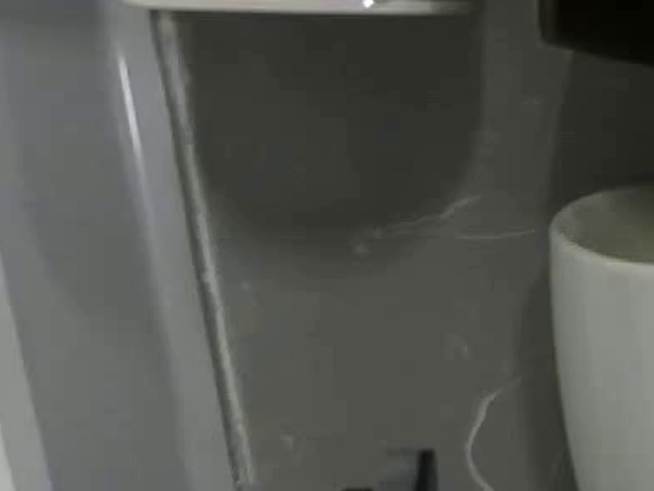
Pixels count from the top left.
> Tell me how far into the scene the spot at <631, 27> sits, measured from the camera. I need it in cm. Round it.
25 cm.
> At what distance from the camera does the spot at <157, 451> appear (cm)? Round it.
37 cm.
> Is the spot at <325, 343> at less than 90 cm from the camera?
Yes.
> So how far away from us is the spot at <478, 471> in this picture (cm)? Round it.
36 cm.
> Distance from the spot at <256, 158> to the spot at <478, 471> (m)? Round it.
0.12 m.
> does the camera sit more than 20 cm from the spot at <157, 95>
Yes.
